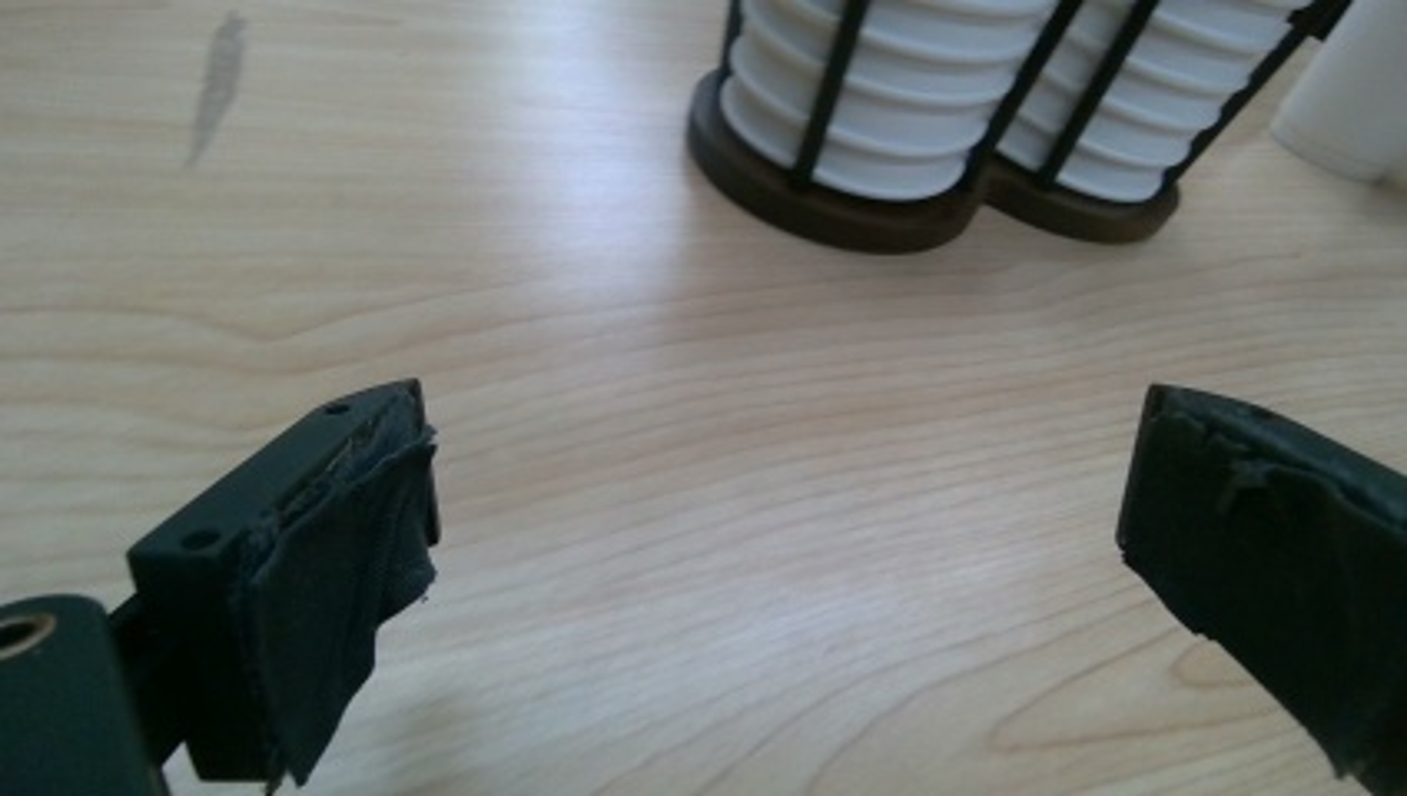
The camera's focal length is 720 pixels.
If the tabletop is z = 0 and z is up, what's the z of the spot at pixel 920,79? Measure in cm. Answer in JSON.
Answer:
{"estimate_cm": 5.2}
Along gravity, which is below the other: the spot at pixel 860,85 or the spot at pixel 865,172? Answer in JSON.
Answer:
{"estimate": "spot at pixel 865,172"}
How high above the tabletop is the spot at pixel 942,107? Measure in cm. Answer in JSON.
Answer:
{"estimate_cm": 4.5}
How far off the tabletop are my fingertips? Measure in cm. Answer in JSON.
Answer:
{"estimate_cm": 4.0}
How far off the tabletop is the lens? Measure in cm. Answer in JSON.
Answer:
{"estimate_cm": 12.4}
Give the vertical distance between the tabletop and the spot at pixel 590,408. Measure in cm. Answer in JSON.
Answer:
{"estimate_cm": 0.0}
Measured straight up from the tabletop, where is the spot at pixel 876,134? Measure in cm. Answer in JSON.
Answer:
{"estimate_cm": 3.5}
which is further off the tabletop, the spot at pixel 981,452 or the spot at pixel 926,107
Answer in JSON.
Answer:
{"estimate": "spot at pixel 926,107"}
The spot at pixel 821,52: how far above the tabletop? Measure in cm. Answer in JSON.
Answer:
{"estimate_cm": 5.1}
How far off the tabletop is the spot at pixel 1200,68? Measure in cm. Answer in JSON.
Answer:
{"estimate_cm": 6.1}
